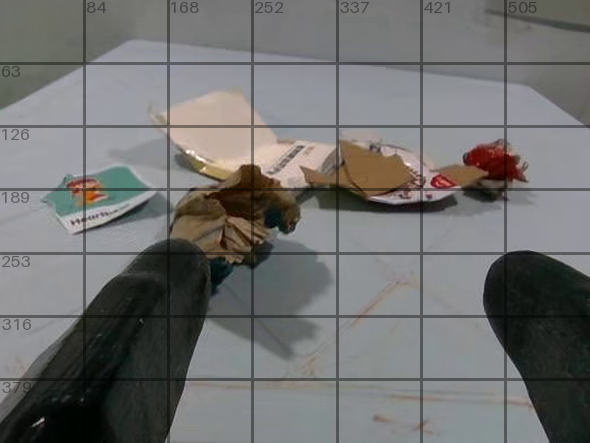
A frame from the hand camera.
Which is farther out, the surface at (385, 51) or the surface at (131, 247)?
Farther: the surface at (385, 51)
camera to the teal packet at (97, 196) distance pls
345 millimetres, roughly.
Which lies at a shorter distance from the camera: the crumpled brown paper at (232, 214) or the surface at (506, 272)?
The surface at (506, 272) is closer.
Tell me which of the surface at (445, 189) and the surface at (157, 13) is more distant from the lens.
The surface at (157, 13).
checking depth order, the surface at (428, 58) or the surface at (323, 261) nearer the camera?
The surface at (323, 261), it seems.
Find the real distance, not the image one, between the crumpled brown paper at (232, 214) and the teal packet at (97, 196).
About 153 millimetres.
